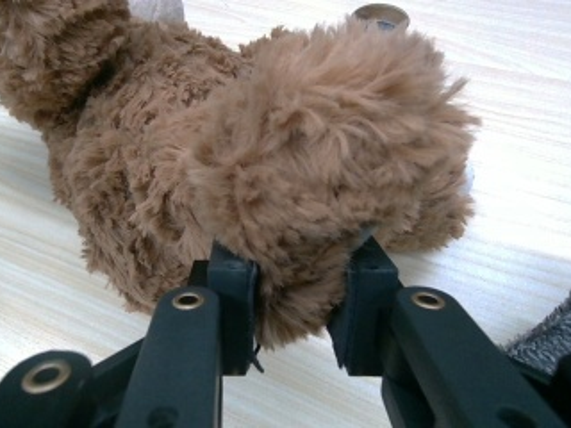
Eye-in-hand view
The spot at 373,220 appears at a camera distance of 3.1 inches.
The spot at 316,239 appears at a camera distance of 3.2 inches.
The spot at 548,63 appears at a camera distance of 12.2 inches.
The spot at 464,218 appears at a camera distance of 9.2 inches.
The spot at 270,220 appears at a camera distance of 3.1 inches.
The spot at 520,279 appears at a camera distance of 8.8 inches.
